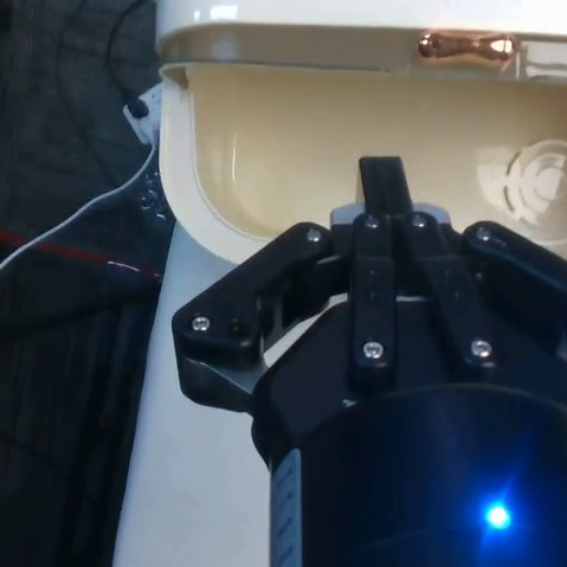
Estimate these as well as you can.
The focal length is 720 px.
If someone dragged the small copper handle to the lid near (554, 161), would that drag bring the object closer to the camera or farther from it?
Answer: farther
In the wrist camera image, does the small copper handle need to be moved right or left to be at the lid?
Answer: right
